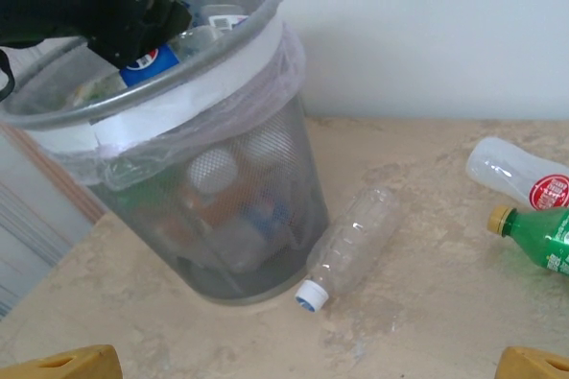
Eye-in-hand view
If the gripper sweeps from the far left of the camera view to the far right, does it pass the green plastic bottle at column 557, row 241 after or before passing its current position?
a: after
b: before

a: after

To move the blue-labelled bottle at column 154, row 59 onto the spot of the green plastic bottle at column 557, row 241 by the shortest path, which way does it go in the image, left or right?
a: right
b: left

a: right

When the blue-labelled bottle at column 154, row 59 is pulled away from the red-labelled bottle at column 537, row 183, which side of the blue-labelled bottle at column 154, row 59 goes last, left or right?
a: right
b: left

a: right

If the items were listed from top to bottom as they appear in the image, would the red-labelled bottle at column 537, row 183 come after the green plastic bottle at column 557, row 241?
a: yes
b: no

b: no

